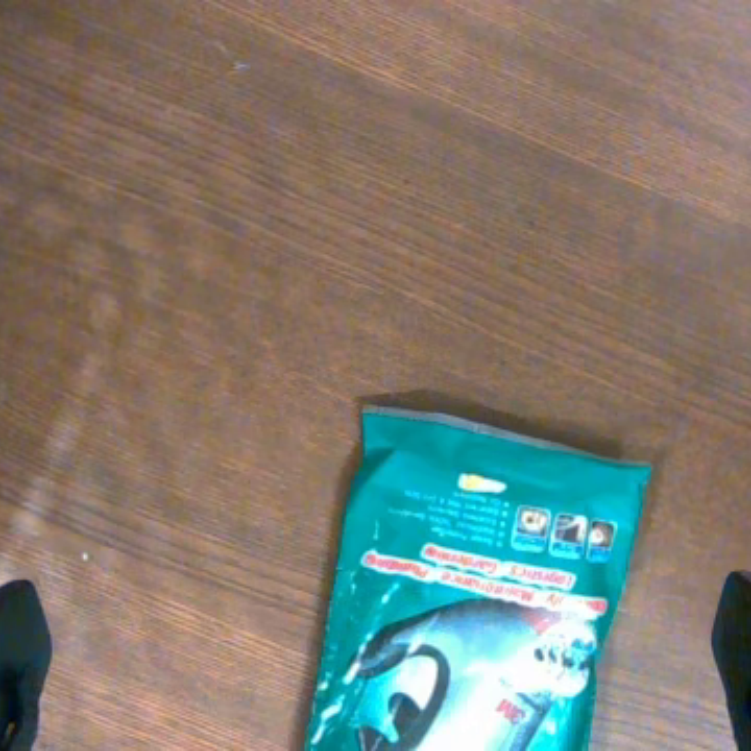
(1) Sideways, where's the green packet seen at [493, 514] compared to the fingertips? I need it in inches. Positive means right.
Solution: 2.0
(2) Suppose you drive the end effector forward by 4 in. Would you still come up short of the green packet?
Solution: Yep.
